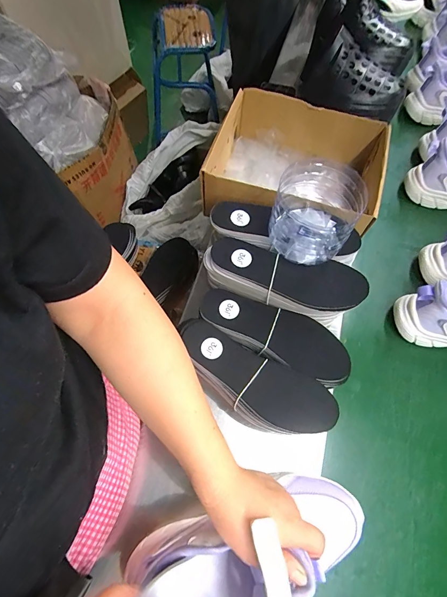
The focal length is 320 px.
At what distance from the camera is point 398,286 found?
1.897ft

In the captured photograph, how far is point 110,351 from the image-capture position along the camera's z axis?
0.857 ft

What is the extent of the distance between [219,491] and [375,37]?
2.453 feet

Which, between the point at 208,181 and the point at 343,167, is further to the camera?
the point at 343,167

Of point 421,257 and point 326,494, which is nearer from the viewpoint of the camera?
point 326,494

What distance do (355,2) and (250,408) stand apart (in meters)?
0.712

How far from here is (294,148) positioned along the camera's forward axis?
61.2cm

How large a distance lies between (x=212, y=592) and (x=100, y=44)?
187.2 centimetres

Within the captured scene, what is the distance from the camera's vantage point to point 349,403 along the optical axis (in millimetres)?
486

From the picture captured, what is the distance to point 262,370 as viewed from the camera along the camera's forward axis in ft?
1.342

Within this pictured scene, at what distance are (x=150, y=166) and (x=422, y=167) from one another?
3.178ft

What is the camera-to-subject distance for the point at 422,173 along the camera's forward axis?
0.608m

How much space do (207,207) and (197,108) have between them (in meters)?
1.418

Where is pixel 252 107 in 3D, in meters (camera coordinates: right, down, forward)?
(0.054, -0.353, 0.600)

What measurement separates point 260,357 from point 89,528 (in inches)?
10.05

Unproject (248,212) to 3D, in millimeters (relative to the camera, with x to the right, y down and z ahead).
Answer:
(36, -125, 470)

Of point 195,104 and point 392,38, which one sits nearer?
point 392,38

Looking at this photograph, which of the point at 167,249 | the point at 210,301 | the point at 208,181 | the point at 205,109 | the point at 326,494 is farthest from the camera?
the point at 205,109

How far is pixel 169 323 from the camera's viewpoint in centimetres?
29.1

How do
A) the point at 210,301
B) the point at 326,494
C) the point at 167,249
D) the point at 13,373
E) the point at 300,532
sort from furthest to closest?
the point at 167,249 > the point at 210,301 > the point at 326,494 > the point at 300,532 > the point at 13,373

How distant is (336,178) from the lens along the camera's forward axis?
600 millimetres

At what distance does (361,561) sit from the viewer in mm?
396

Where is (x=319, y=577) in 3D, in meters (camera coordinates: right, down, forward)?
(0.083, 0.240, 0.274)
